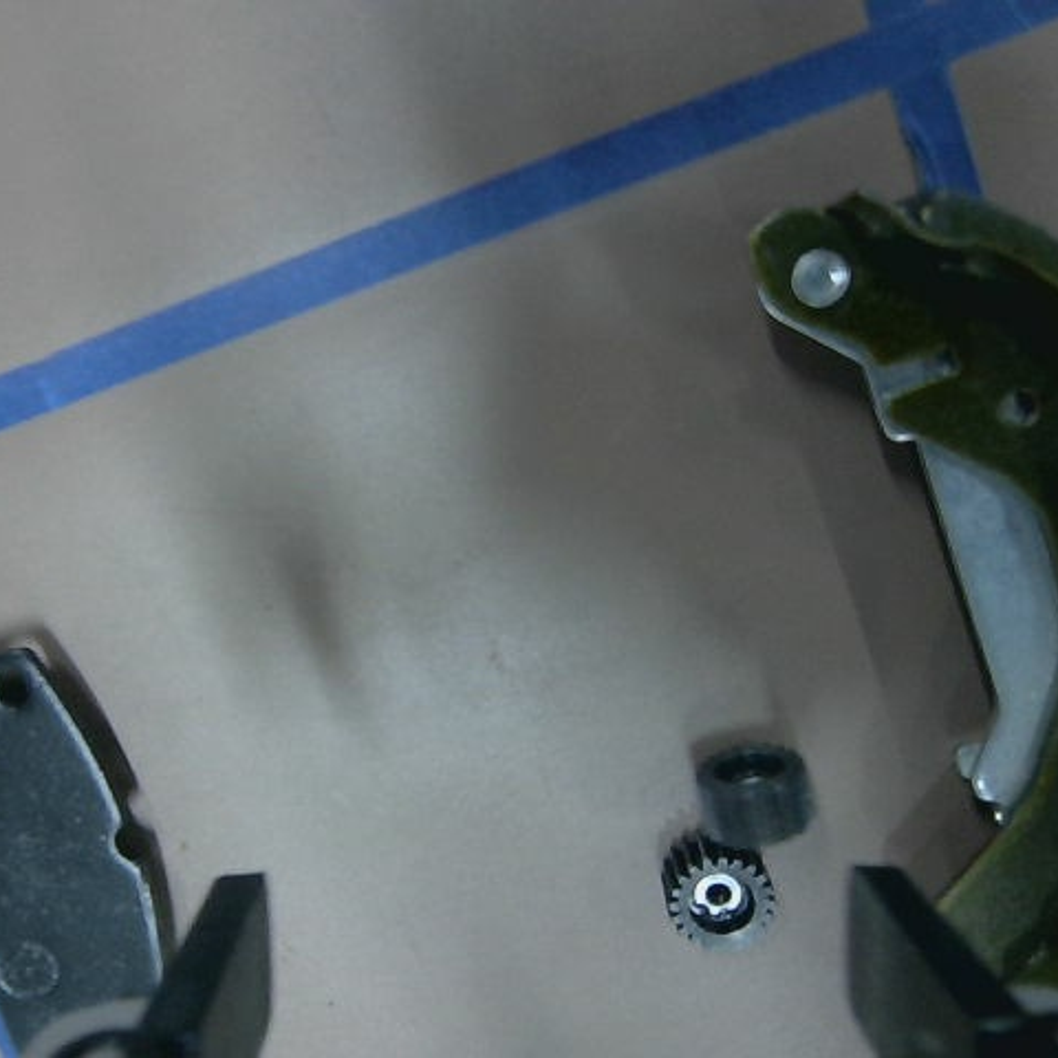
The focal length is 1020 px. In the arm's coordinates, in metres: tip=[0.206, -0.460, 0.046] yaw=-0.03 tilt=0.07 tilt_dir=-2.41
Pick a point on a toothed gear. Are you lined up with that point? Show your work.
Toothed gear: at (719, 891)
Going straight down, the gripper lands at: (547, 770)
Offset right in the image ≈ 0.035 m
Offset up in the image ≈ -0.025 m
Image right, in the arm's axes = (cos(yaw), sin(yaw)) = (cos(-0.03), sin(-0.03)) = (1.000, -0.030)
Image up, in the arm's axes = (-sin(yaw), cos(yaw)) = (0.030, 1.000)
Move = offset right × image right + offset up × image up = 0.035 × (1.000, -0.030) + (-0.025) × (0.030, 1.000) = (0.034, -0.026) m
Target = tip + move = (0.206, -0.460) + (0.034, -0.026) = (0.240, -0.486) m
Length of the move = √(0.034² + (-0.026)²) = 0.043 m
Lined up (within 0.02 m)? 0.043 ≥ 0.02, so no
